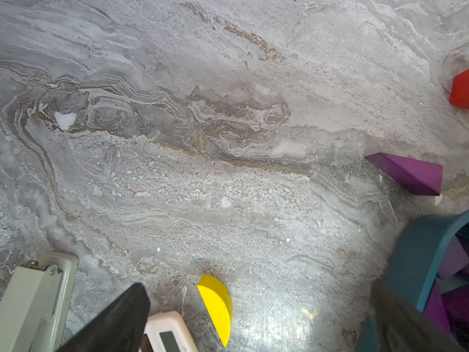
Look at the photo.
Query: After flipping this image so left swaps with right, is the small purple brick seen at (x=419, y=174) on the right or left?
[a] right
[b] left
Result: b
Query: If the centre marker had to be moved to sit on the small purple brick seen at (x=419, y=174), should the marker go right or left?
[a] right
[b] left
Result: a
